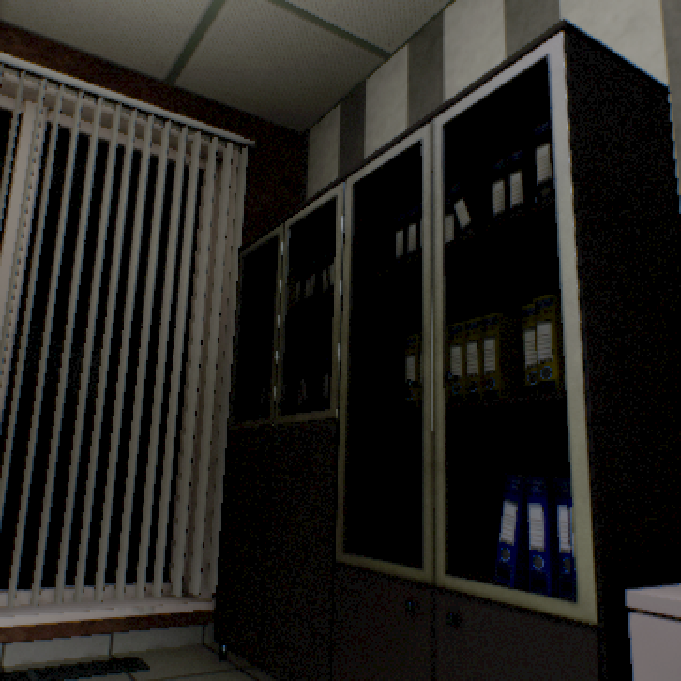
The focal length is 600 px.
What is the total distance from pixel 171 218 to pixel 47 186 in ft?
2.27

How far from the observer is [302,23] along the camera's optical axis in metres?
3.22

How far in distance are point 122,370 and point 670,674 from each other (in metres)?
2.71

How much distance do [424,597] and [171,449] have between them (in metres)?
1.83

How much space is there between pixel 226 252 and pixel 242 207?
11.8 inches

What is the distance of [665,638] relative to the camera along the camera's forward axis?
4.22ft

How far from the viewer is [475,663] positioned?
65.4 inches

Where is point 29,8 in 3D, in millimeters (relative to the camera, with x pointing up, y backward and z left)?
(1762, -3123, 1661)

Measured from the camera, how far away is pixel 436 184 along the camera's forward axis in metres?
2.11

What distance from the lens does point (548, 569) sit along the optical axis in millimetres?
1733

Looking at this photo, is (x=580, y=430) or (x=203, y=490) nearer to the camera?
(x=580, y=430)

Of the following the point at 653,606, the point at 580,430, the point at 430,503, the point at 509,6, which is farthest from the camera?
the point at 509,6

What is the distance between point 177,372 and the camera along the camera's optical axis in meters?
3.33

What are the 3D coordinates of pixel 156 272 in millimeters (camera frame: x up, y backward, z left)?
(421, -3698, 1158)

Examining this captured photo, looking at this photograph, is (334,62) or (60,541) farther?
(334,62)

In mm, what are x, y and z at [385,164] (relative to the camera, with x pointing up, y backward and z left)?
(701, -2405, -171)

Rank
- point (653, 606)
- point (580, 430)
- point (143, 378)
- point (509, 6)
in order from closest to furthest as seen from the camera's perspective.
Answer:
point (653, 606)
point (580, 430)
point (509, 6)
point (143, 378)

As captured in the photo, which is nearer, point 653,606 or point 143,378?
point 653,606

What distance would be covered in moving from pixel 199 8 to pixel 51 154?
1098 mm

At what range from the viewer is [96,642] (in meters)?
2.97

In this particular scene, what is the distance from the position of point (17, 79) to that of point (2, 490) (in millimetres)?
2189

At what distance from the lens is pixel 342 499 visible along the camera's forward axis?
2293mm

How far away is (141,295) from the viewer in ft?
11.9
